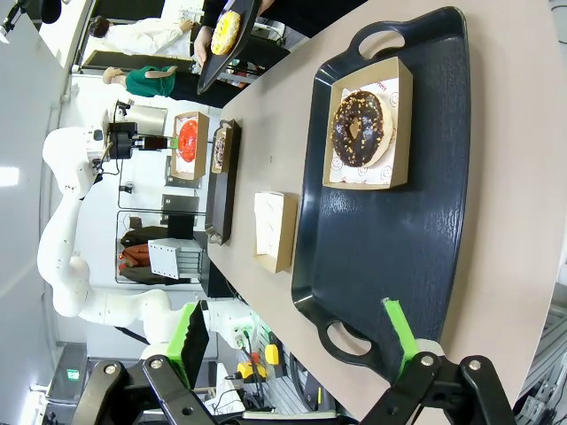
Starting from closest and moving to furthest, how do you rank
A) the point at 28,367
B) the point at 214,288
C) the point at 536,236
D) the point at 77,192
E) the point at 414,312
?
the point at 536,236 < the point at 414,312 < the point at 77,192 < the point at 214,288 < the point at 28,367

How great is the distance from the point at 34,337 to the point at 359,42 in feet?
14.534

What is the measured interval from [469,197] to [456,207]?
1.7 cm

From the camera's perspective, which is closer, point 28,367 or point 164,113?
point 28,367

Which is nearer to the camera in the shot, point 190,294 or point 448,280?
point 448,280

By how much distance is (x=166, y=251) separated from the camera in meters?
2.085

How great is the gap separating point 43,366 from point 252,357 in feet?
13.026

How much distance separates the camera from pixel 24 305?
2.736m

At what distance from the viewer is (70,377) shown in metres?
3.378

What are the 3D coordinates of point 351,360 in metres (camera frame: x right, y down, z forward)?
(0.078, 0.166, 0.349)

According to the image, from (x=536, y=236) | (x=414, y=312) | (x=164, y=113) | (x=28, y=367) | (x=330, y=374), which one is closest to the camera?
(x=536, y=236)

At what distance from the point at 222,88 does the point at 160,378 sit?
3.231 m

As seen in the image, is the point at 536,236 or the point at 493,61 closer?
the point at 536,236

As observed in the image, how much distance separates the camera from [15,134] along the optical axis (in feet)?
7.761

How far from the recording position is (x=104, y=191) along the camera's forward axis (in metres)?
4.092

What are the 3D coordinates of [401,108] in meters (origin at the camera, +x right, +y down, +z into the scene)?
(0.124, -0.119, 0.311)

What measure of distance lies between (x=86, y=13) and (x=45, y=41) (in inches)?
39.72

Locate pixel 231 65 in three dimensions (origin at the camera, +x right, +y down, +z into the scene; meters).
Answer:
(-0.561, -1.630, 3.092)

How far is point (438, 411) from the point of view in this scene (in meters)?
0.257

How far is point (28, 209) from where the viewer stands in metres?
2.955

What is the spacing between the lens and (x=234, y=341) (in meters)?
1.097

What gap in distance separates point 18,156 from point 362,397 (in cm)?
376.3

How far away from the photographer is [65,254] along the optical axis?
728 millimetres
